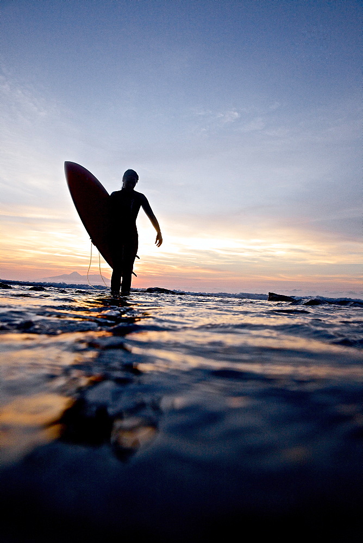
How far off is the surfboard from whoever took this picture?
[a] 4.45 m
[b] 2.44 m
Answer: a
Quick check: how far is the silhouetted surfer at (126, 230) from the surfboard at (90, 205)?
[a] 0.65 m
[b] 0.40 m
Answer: a
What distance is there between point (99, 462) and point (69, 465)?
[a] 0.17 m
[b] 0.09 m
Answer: b
